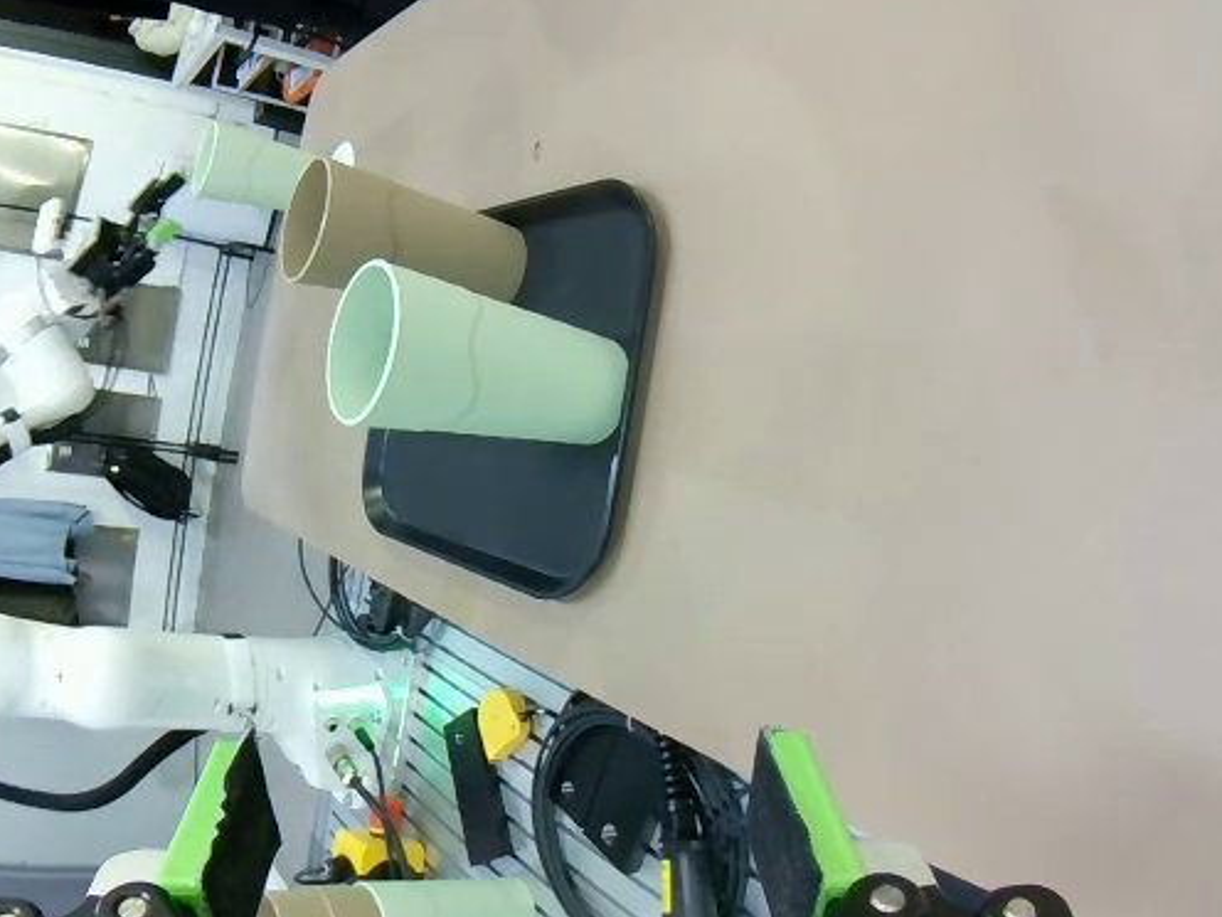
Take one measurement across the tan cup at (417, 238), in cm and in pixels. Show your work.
Physical size ≈ 16.9 cm
Endpoints: (288, 217), (526, 256)
Size in pixels = sqrt((526 - 288)^2 + (256 - 217)^2) = 241 px
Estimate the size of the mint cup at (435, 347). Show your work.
Physical size ≈ 17.1 cm
Endpoints: (330, 339), (627, 364)
Size in pixels = sqrt((627 - 330)^2 + (364 - 339)^2) = 298 px
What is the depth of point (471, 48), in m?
0.737
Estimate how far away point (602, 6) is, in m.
0.573
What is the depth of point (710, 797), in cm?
60.3
